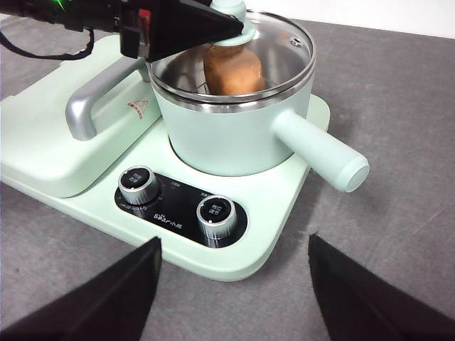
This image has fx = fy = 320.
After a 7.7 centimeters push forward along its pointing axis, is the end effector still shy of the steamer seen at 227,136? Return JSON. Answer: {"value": true}
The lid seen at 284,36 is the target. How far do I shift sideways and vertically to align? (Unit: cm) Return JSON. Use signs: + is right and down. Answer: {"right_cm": 5.2, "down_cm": -8.0}
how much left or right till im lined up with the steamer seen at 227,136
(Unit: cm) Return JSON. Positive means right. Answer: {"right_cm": -0.5}
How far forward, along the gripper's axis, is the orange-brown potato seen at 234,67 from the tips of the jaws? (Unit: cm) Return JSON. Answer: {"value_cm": 21.0}
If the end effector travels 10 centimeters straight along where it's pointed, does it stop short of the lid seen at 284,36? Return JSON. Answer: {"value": true}
